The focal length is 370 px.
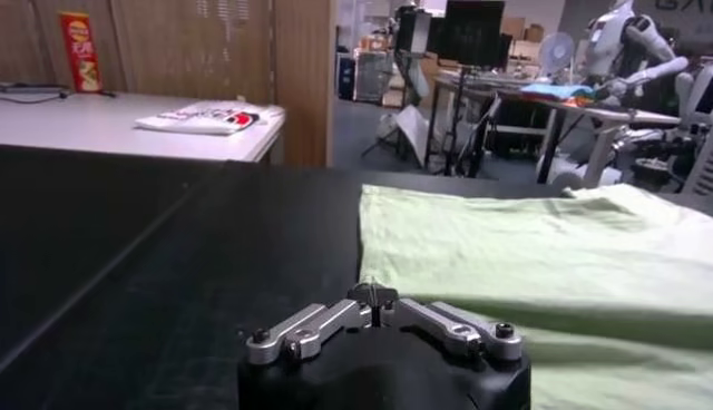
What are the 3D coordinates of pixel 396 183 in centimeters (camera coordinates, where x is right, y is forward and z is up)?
(6.0, 56.5, 3.5)

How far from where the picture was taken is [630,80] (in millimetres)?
2381

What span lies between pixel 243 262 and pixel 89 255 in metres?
0.14

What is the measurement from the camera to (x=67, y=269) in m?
0.31

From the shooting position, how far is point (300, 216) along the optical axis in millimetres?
439

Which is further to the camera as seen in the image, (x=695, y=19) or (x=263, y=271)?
(x=695, y=19)

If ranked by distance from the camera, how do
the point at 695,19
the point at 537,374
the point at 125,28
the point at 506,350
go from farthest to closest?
the point at 695,19
the point at 125,28
the point at 537,374
the point at 506,350

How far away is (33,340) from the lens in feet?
0.79

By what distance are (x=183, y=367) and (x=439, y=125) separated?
3.71 metres

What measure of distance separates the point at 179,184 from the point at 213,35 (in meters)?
0.95

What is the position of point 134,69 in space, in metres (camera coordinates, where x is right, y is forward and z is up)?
(-0.753, 1.226, 0.460)

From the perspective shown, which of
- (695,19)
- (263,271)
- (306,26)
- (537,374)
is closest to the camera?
(537,374)

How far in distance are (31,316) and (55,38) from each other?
137.6 cm

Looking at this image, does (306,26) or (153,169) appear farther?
(306,26)

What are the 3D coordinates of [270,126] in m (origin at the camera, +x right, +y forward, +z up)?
(-0.208, 0.877, 0.190)

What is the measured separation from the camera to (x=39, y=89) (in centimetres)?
101.5

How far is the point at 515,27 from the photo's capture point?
22.205 ft

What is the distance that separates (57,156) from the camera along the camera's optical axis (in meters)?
0.56

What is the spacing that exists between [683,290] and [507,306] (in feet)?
0.63

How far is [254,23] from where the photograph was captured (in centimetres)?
125.7

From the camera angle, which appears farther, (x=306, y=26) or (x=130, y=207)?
(x=306, y=26)

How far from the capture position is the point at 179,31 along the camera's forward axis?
1206mm

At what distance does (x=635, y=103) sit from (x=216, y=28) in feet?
9.04
